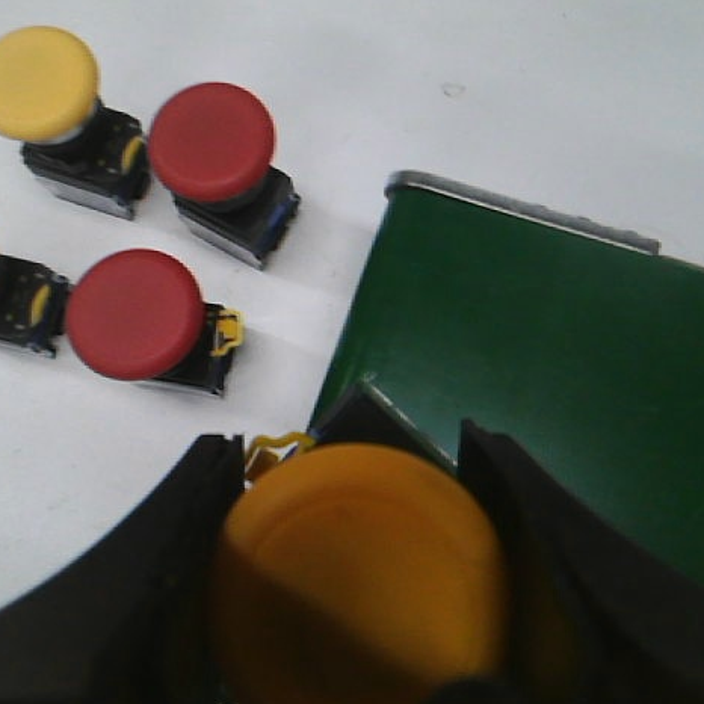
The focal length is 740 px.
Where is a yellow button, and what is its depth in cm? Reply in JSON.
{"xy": [37, 79], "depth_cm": 22.4}
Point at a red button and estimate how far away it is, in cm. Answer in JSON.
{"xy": [133, 313], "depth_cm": 20.6}
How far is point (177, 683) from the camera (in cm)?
8.2
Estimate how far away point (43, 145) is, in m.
0.236
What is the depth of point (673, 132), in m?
0.299
